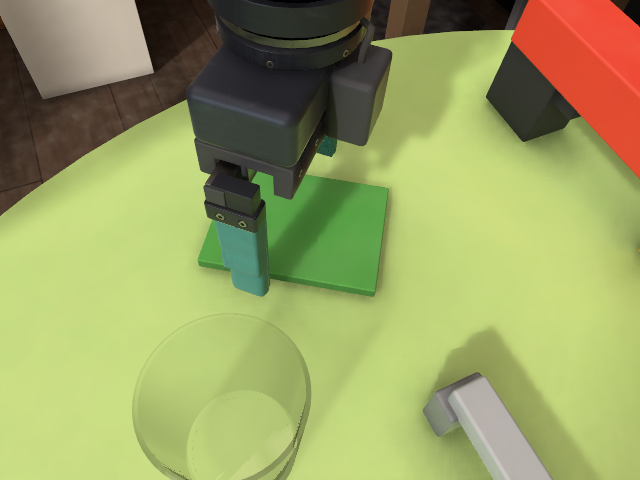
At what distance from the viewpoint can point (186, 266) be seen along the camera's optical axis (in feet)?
1.084

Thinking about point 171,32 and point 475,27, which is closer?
point 475,27

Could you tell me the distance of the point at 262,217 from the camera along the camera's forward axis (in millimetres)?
233

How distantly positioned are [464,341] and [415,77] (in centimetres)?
24.7

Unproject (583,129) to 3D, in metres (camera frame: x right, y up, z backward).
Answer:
(0.217, 0.091, -0.420)

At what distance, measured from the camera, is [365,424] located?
0.917 feet

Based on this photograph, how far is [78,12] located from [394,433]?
1.458 m

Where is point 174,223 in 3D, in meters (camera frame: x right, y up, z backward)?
(-0.100, 0.011, -0.349)

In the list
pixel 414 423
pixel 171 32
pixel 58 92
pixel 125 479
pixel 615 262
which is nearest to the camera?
pixel 125 479

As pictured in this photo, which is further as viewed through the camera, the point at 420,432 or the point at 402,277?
the point at 402,277

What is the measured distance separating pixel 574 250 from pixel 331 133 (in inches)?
8.25

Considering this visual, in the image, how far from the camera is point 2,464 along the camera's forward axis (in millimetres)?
260

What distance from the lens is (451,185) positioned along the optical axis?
1.245 ft

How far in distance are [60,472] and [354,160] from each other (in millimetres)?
272

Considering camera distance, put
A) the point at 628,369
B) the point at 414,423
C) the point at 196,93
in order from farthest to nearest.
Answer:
the point at 628,369 > the point at 414,423 > the point at 196,93

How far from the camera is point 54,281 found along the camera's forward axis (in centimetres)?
32.0

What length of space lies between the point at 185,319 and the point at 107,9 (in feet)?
4.451

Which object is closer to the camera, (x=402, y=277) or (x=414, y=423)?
(x=414, y=423)

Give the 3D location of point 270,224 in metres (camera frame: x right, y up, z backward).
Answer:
(-0.033, 0.010, -0.342)

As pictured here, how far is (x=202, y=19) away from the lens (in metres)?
1.759

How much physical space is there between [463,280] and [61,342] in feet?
0.821

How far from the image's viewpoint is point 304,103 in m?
0.199

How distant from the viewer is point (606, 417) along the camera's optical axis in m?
0.288
